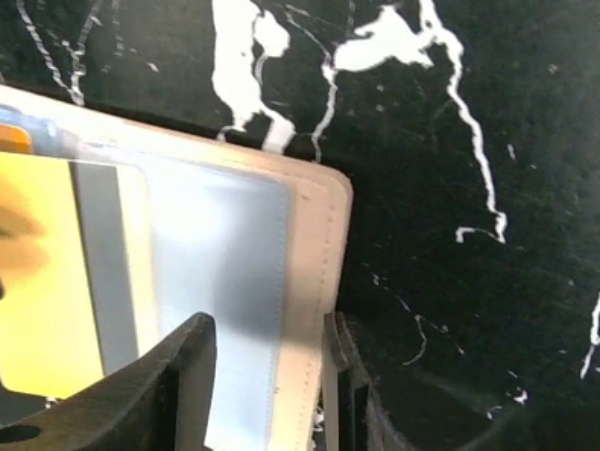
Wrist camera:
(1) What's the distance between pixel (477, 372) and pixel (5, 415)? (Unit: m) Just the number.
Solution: 0.197
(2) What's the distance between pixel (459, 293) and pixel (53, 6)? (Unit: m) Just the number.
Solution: 0.115
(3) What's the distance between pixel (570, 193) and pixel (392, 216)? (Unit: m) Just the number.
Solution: 0.037
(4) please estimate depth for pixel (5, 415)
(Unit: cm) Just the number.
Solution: 24.2
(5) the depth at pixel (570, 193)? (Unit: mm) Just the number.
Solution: 117
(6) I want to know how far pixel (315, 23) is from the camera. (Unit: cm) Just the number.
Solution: 12.0
